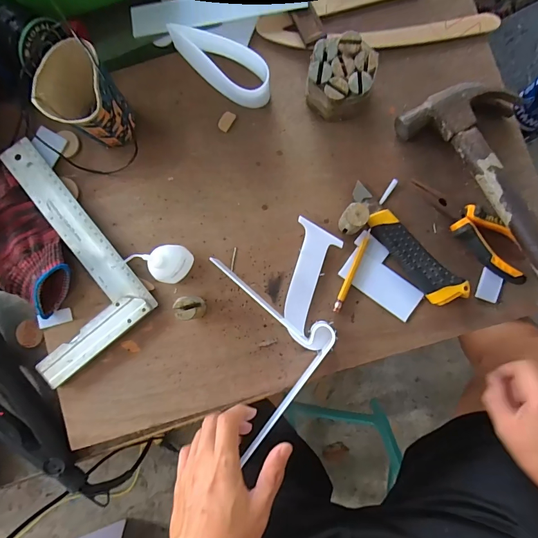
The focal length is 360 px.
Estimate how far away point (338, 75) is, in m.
0.383
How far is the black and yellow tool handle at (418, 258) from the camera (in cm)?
40.7
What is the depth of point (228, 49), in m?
0.402
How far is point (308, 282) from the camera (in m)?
0.409
